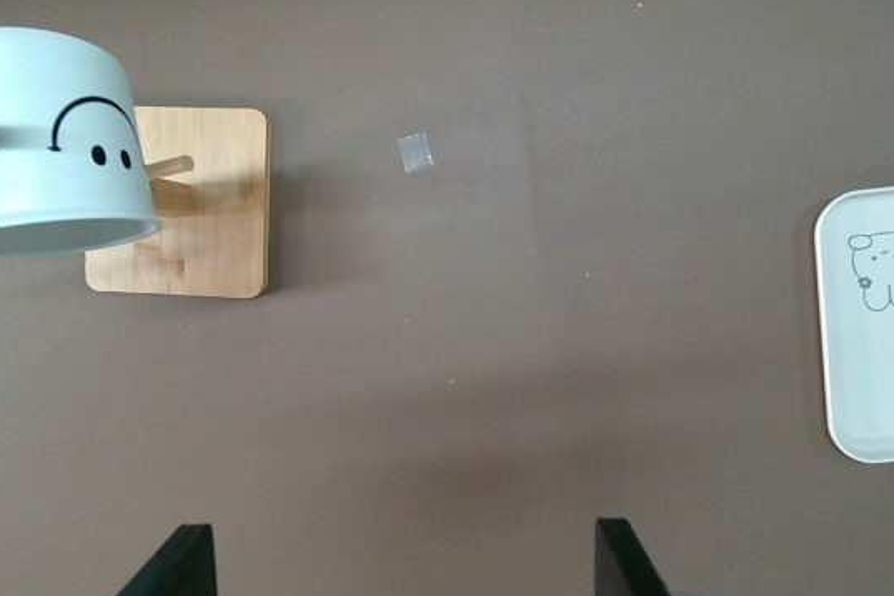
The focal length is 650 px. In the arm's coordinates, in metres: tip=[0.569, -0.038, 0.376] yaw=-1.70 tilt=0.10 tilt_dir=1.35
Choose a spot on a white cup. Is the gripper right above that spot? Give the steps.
White cup: at (32, 152)
Going straight down, the gripper lands at: (482, 329)
Error right in the image ≈ -0.174 m
Error up in the image ≈ 0.116 m
Image right, in the arm's axes = (cos(yaw), sin(yaw)) = (cos(-1.70), sin(-1.70)) = (-0.129, -0.992)
Image up, in the arm's axes = (-sin(yaw), cos(yaw)) = (0.992, -0.129)
Move = error right · image right + error up · image up = -0.174 · (-0.129, -0.992) + 0.116 · (0.992, -0.129) = (0.138, 0.158) m
Target = tip + move = (0.569, -0.038) + (0.138, 0.158) = (0.707, 0.120) m
Distance to move = √(0.138² + 0.158²) = 0.210 m
Lined up (within 0.02 m)? 0.210 ≥ 0.02, so no
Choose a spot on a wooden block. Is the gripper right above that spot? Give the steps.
Wooden block: at (208, 252)
Going straight down, the gripper lands at: (482, 329)
Error right in the image ≈ -0.233 m
Error up in the image ≈ 0.069 m
Image right, in the arm's axes = (cos(yaw), sin(yaw)) = (cos(-1.70), sin(-1.70)) = (-0.129, -0.992)
Image up, in the arm's axes = (-sin(yaw), cos(yaw)) = (0.992, -0.129)
Move = error right · image right + error up · image up = -0.233 · (-0.129, -0.992) + 0.069 · (0.992, -0.129) = (0.099, 0.222) m
Target = tip + move = (0.569, -0.038) + (0.099, 0.222) = (0.668, 0.184) m
Distance to move = √(0.099² + 0.222²) = 0.243 m
Lined up (within 0.02 m)? 0.243 ≥ 0.02, so no
